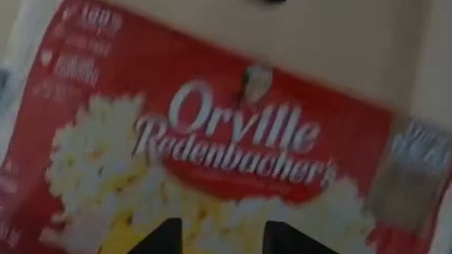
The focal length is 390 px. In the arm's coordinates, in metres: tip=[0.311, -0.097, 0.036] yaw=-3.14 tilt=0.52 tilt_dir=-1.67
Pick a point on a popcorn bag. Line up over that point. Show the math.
Popcorn bag: at (146, 128)
Going straight down, the gripper lands at: (221, 240)
Gap right in the image ≈ -0.025 m
Gap up in the image ≈ 0.037 m
Image right, in the arm's axes = (cos(yaw), sin(yaw)) = (cos(-3.14), sin(-3.14)) = (-1.000, -0.002)
Image up, in the arm's axes = (-sin(yaw), cos(yaw)) = (0.002, -1.000)
Move = gap right × image right + gap up × image up = -0.025 × (-1.000, -0.002) + 0.037 × (0.002, -1.000) = (0.025, -0.037) m
Target = tip + move = (0.311, -0.097) + (0.025, -0.037) = (0.336, -0.134) m
Length of the move = √(0.025² + (-0.037)²) = 0.045 m
Lined up already (within 0.02 m)? 0.045 ≥ 0.02, so no
